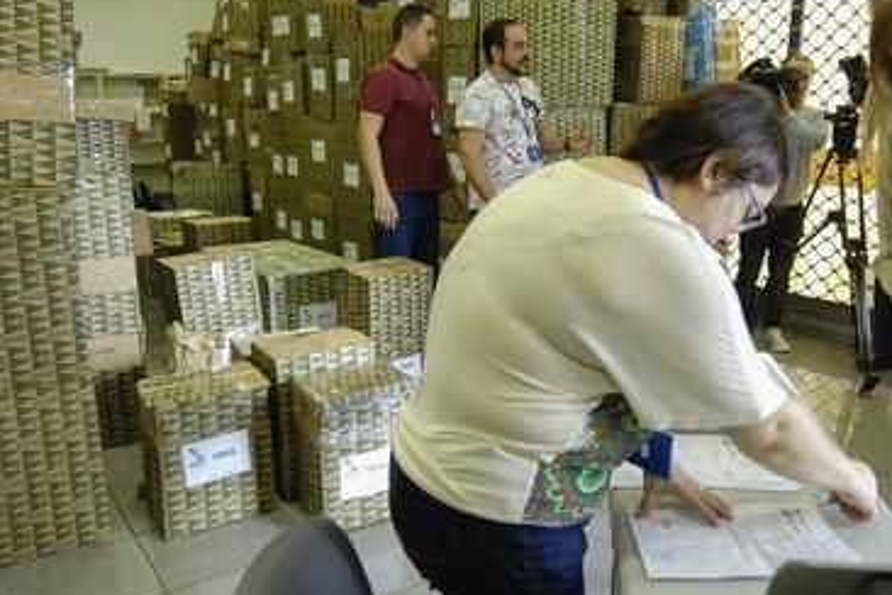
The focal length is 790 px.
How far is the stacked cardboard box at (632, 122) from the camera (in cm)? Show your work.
Edge pixels: (654, 103), (613, 153)
Physical size ≈ 31.1 cm
Size in the image = √((654 − 613)² + (153 − 103)²) = 65 px
Depth = focal length × physical size / size in the image = 790 × 31.1 / 65 = 378.0 cm
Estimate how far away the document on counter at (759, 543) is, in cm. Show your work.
Edge pixels: (638, 553), (841, 537)
Physical size ≈ 27.5 cm
Size in the image = √((841 − 638)² + (553 − 537)²) = 204 px
Depth = focal length × physical size / size in the image = 790 × 27.5 / 204 = 106.5 cm
